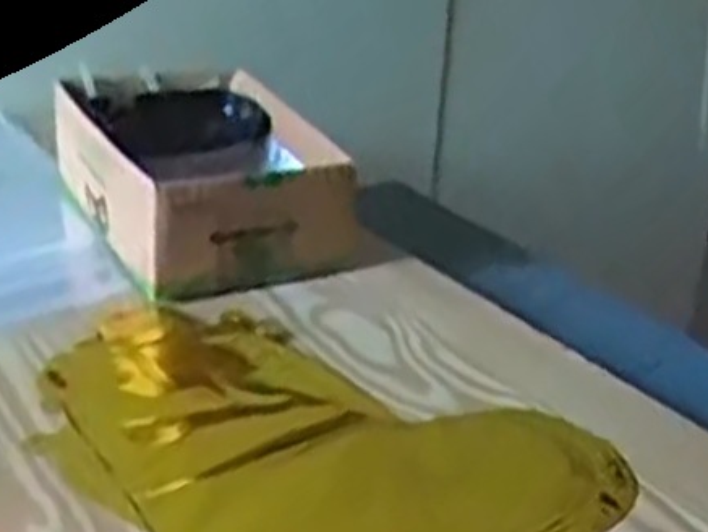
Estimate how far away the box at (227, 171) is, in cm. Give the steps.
Edge pixels: (58, 171), (358, 173)
Actual size ≈ 18.8 cm
Size in the image = √((358 - 58)² + (173 - 171)²) = 300 px
Focal length ≈ 1200 px
Depth = focal length · actual size / size in the image = 1200 · 18.8 / 300 = 75.2 cm
